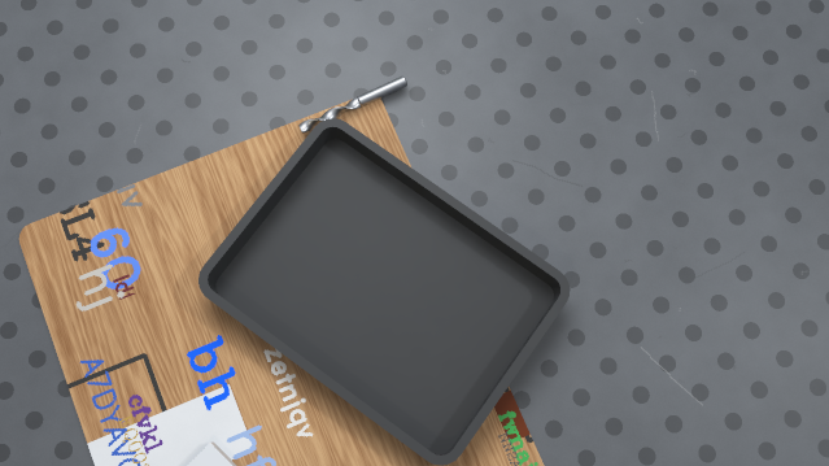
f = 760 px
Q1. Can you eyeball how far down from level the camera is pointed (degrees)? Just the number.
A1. 75

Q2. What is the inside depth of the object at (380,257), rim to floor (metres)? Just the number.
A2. 0.02

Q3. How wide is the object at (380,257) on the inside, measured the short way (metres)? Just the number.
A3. 0.12

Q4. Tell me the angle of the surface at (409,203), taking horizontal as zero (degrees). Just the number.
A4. 0

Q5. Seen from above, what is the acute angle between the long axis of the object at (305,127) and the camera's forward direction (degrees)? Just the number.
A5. 59

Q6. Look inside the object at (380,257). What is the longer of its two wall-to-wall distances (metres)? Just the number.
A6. 0.17

